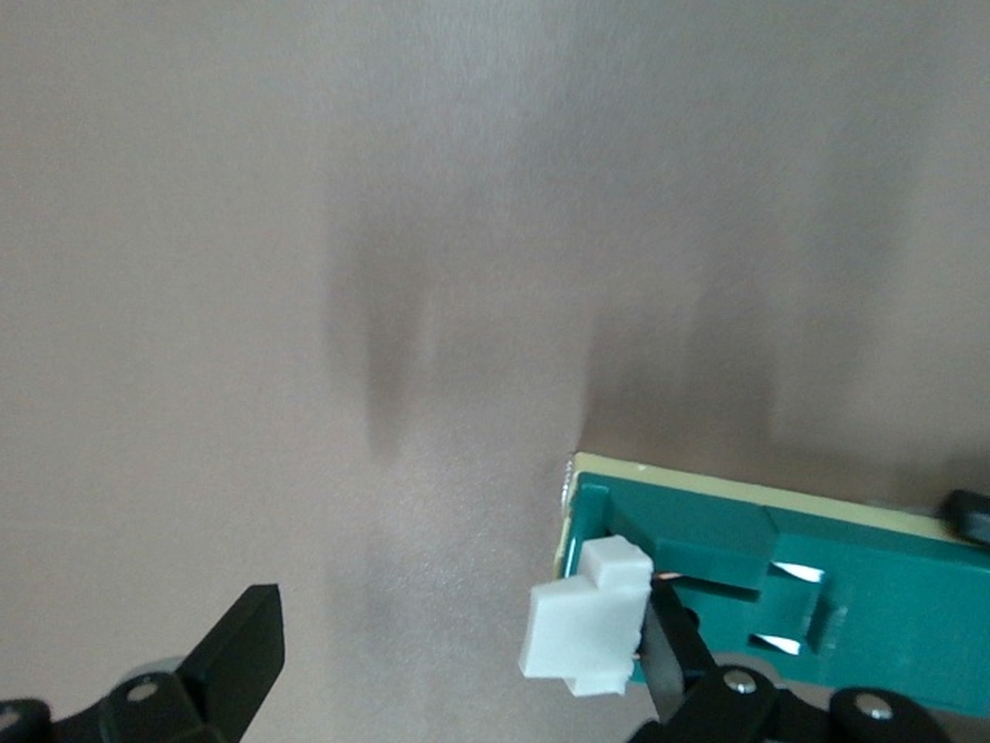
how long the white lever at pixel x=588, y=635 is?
1.5 in.
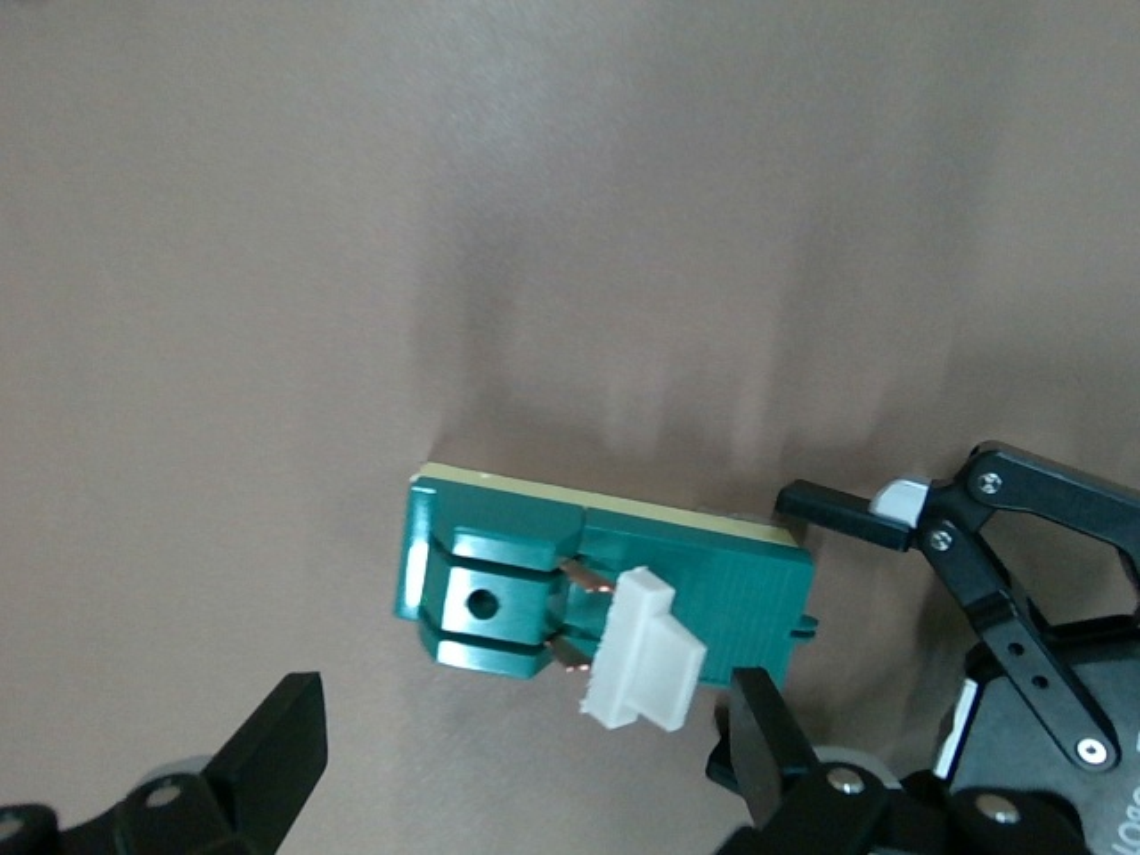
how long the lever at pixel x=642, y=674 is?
1.4 in.
